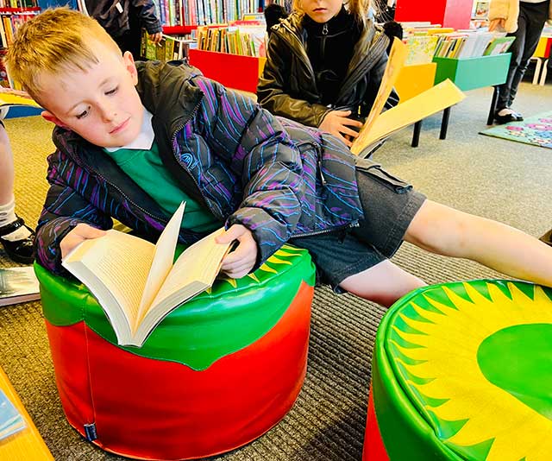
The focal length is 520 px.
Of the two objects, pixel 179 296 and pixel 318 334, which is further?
pixel 318 334

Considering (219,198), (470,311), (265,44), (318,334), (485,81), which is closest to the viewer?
(470,311)

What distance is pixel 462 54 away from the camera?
2650 mm

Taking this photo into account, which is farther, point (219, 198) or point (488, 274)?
point (488, 274)

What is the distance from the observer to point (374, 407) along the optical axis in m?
0.65

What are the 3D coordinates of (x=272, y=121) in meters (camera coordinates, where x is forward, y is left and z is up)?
(0.90, 0.01, 0.19)

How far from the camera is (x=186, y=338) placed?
2.44ft

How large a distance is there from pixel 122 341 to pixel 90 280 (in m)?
0.09

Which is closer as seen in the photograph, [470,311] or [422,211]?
[470,311]

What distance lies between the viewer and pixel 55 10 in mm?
868

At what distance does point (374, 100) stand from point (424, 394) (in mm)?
1056

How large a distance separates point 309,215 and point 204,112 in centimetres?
25

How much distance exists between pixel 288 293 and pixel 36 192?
1.44 m

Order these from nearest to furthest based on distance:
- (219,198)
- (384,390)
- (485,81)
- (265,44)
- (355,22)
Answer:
(384,390), (219,198), (355,22), (265,44), (485,81)

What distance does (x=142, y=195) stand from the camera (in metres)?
0.92

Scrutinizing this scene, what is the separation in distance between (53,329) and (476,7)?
204 inches

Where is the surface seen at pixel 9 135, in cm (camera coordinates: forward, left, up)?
(261, 132, 47)

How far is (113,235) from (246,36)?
5.74 ft

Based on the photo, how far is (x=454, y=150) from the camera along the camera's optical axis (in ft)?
8.55

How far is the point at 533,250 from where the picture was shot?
88 cm

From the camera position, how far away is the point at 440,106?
3.76 ft

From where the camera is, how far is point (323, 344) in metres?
1.14

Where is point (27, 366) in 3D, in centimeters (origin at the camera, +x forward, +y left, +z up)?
(107, 51, -28)
